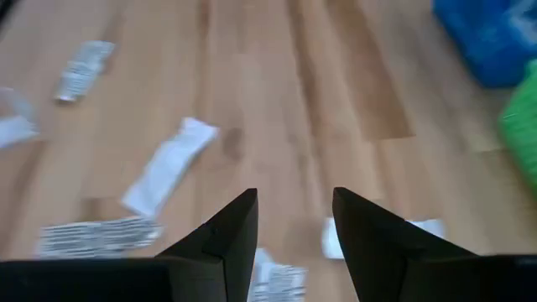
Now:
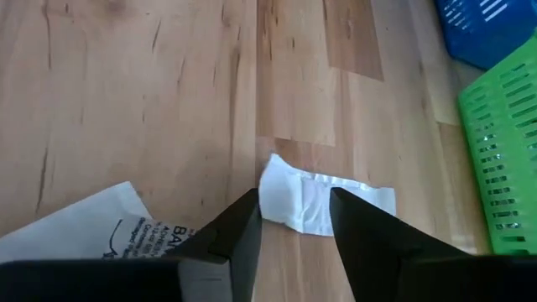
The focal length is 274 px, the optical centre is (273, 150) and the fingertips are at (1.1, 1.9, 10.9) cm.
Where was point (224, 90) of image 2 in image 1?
[299, 181]
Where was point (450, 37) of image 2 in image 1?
[479, 69]
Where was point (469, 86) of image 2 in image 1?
[503, 111]
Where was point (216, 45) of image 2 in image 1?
[290, 156]
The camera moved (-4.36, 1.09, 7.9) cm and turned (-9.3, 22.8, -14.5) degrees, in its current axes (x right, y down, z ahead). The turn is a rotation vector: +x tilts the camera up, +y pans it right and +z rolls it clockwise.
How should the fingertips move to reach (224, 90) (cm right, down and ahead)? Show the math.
Same point in image 1: (299, 181)
Lens distortion: small
Without the rotation = (299, 181) rotated by (9.3, -22.8, 14.5) degrees = (185, 128)
Shift in x = 185 - 224 = -39 px
Pixels from centre = 185 - 273 = -88 px
Depth = (focal length * move right - pixels from centre * move ahead) / shift = (274 * (-4.36) - (-88) * 7.9) / (-39) = (-1194.64 - (-695.2)) / (-39) = -499.44 / (-39) = 12.8 cm
Right of the camera = (x - centre x) * depth / focal length = (224 - 273) * 12.8 / 274 = -2.3 cm
Down from the camera = (y - centre y) * depth / focal length = (90 - 150) * 12.8 / 274 = -2.8 cm
From the fingertips = (right, down, depth) - fingertips = (-2.3, -2.8, 12.8) - (1.1, 1.9, 10.9) = (-3.4, -4.7, 1.9) cm
Between the fingers? no
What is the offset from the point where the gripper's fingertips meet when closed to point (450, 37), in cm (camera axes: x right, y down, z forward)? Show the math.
Same point in image 1: (479, 69)
Lens distortion: small
Without the rotation = (479, 69) rotated by (9.3, -22.8, 14.5) degrees = (363, 74)
Shift in x = 363 - 450 = -87 px
Pixels from centre = 363 - 273 = 90 px
Depth = (focal length * move right - pixels from centre * move ahead) / shift = (274 * (-4.36) - 90 * 7.9) / (-87) = (-1194.64 - 711) / (-87) = -1905.64 / (-87) = 21.9 cm
Right of the camera ~ 14.4 cm
Down from the camera ~ -9.2 cm
From the fingertips = (right, down, depth) - fingertips = (14.4, -9.2, 21.9) - (1.1, 1.9, 10.9) = (13.3, -11.1, 11.0) cm
Between the fingers? no
